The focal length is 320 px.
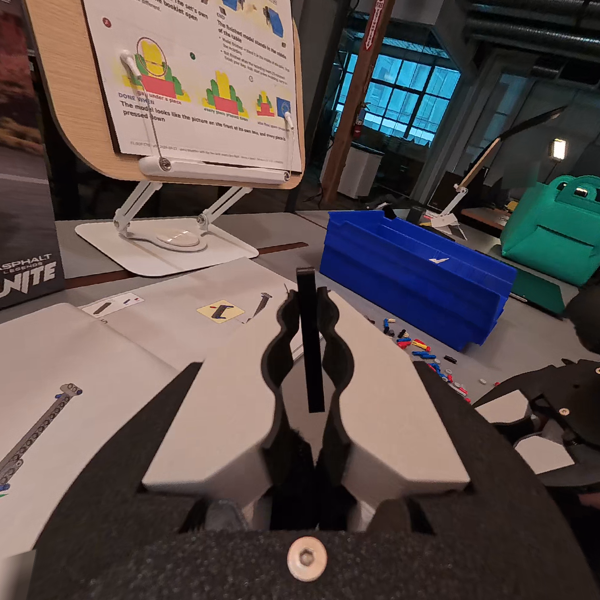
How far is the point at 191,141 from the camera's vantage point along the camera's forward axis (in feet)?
1.252

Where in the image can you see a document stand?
[176, 235]

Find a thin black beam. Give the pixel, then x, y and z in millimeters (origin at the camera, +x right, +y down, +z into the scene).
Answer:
(310, 344), at (5, 21, 147)

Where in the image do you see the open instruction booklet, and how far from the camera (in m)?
(51, 365), 0.246 m

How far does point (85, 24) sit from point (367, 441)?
0.397m

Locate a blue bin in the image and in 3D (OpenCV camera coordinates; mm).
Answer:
[415, 277], at (168, -30, 467)

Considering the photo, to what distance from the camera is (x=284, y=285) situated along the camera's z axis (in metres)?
0.485

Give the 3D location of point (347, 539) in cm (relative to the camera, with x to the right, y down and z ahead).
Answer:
(0.8, 3.8, 4.8)

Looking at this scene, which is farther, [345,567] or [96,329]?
[96,329]

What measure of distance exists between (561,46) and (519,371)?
6518 mm

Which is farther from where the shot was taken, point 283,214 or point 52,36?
point 283,214

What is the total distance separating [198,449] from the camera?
68 mm

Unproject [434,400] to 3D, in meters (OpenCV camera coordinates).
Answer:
(0.035, 0.026, 0.080)

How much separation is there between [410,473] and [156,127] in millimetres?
391

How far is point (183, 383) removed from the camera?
0.087 metres

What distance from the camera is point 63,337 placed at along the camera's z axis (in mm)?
272

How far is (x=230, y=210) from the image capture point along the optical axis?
3182mm

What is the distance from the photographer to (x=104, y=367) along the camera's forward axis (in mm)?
253

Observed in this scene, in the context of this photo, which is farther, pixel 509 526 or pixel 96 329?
pixel 96 329

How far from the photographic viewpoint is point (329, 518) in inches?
8.01

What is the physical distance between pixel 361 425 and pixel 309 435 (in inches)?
8.08
